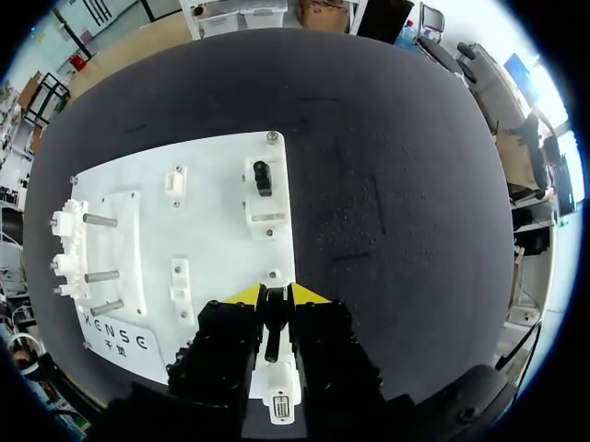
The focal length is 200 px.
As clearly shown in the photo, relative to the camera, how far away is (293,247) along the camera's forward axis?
155 millimetres

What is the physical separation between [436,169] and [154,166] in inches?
11.91

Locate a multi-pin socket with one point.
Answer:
[281,402]

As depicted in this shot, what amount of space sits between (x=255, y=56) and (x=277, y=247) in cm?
23.2

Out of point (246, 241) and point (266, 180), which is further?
point (246, 241)

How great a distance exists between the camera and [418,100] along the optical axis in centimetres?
18.8

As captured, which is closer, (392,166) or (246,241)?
(246,241)

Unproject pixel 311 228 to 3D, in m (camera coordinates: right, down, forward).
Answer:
(0.022, 0.011, 0.158)

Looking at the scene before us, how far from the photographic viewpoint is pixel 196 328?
0.444 feet

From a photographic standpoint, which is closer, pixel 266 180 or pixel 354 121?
pixel 266 180

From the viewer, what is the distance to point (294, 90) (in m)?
0.178

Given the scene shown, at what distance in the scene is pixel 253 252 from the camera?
0.478ft

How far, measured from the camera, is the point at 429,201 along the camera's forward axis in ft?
0.546

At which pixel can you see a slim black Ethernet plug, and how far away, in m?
(273, 325), 0.088 m

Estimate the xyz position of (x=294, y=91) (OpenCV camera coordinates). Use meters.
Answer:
(0.011, -0.132, 0.177)

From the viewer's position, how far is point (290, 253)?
146mm

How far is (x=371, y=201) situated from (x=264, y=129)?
119 mm

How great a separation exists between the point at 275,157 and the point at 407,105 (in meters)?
0.199

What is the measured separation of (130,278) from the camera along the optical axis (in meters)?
0.132
